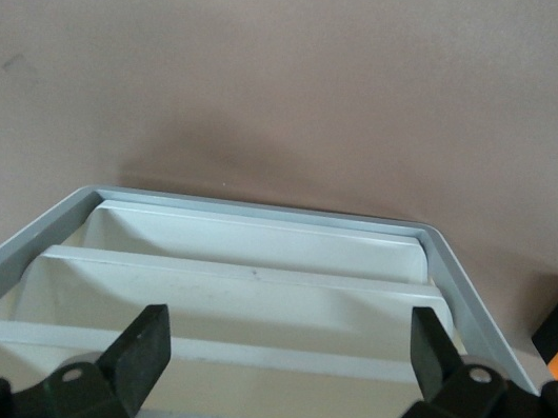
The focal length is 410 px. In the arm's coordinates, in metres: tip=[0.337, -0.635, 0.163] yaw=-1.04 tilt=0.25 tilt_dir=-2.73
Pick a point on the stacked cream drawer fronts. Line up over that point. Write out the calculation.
Stacked cream drawer fronts: at (239, 293)
Going straight down, the gripper lands at: (309, 183)
Error right in the picture ≈ -0.041 m
Error up in the picture ≈ -0.038 m
Picture right, in the arm's axes = (cos(yaw), sin(yaw)) = (cos(-1.04), sin(-1.04)) = (0.506, -0.862)
Picture up, in the arm's axes = (-sin(yaw), cos(yaw)) = (0.862, 0.506)
Move = error right * picture right + error up * picture up = -0.041 * (0.506, -0.862) + (-0.038) * (0.862, 0.506) = (-0.054, 0.016) m
Target = tip + move = (0.337, -0.635) + (-0.054, 0.016) = (0.283, -0.619) m
Distance to move = sqrt((-0.054)^2 + 0.016^2) = 0.056 m
Lined up already (within 0.02 m)? 0.056 >= 0.02, so no
